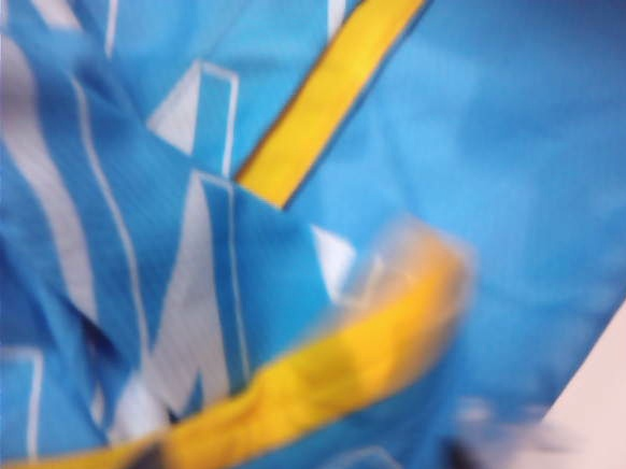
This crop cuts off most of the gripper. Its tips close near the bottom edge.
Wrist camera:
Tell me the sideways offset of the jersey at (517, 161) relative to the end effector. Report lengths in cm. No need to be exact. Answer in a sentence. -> The lateral shift required before the jaws line up with the jersey at (517, 161) is 7 cm to the right.
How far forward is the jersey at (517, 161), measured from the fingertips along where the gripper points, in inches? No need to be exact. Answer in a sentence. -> Counting only the direction the gripper points, the jersey at (517, 161) is ahead of the jaw tips by 5 in.
